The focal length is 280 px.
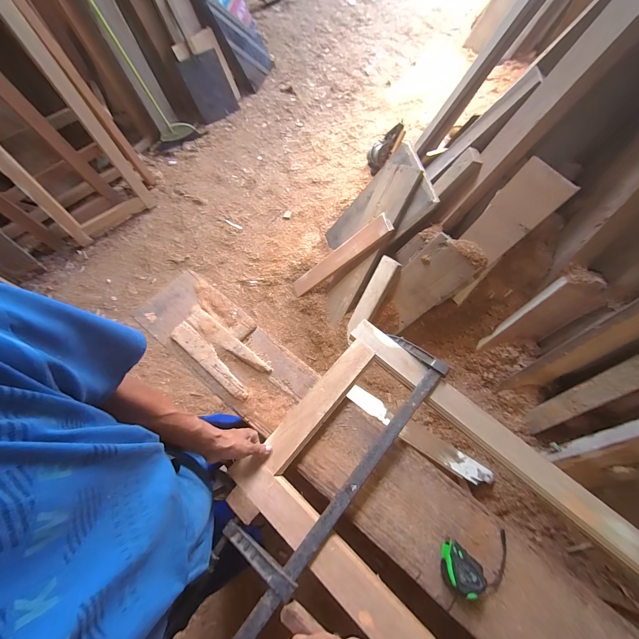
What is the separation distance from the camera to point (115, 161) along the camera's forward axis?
156.4cm

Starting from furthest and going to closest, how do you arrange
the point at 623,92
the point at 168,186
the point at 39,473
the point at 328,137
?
the point at 328,137
the point at 168,186
the point at 623,92
the point at 39,473

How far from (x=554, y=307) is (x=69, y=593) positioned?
121.4cm

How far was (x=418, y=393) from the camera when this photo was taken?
2.132 ft

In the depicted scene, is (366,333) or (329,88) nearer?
(366,333)

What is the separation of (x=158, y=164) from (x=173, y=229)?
0.490 meters

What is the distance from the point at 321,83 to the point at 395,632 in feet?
9.709

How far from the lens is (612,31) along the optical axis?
63.3 cm

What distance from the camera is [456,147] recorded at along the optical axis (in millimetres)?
1026

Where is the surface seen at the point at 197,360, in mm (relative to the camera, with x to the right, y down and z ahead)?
(-308, 104, 697)

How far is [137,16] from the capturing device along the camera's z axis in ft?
4.700

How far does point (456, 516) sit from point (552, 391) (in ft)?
2.224

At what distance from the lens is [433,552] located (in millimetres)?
558

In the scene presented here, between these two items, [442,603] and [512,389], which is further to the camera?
[512,389]

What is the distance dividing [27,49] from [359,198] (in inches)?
59.61

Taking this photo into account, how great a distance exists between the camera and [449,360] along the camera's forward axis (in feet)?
3.911

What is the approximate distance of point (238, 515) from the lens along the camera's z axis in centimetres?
54.4

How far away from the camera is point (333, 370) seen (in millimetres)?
682

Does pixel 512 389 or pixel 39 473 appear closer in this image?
pixel 39 473

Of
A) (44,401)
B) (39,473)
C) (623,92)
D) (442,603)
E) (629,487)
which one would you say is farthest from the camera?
(629,487)

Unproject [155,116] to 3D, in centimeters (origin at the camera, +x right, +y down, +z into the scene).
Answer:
(-100.3, -124.4, 170.0)

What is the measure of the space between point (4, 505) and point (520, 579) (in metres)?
0.794

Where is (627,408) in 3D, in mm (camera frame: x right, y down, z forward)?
(943, 271, 849)
